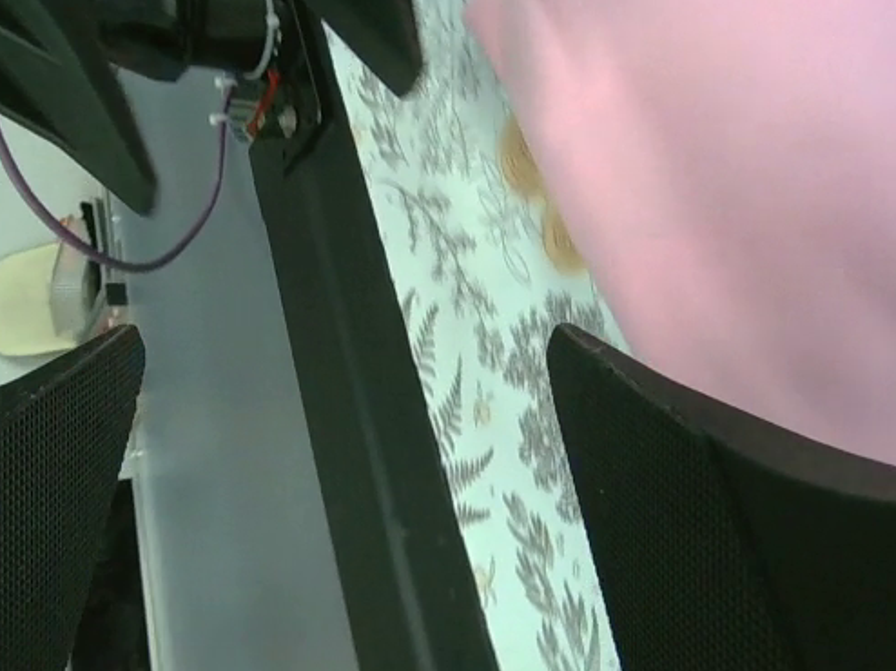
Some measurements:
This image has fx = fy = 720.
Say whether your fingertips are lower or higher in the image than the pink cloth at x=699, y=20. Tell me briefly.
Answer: In the image, the fingertips appear lower than the pink cloth at x=699, y=20.
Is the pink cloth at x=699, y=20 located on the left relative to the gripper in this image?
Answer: no
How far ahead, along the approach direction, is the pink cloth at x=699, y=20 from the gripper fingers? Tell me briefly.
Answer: Looks like 11.2 centimeters.
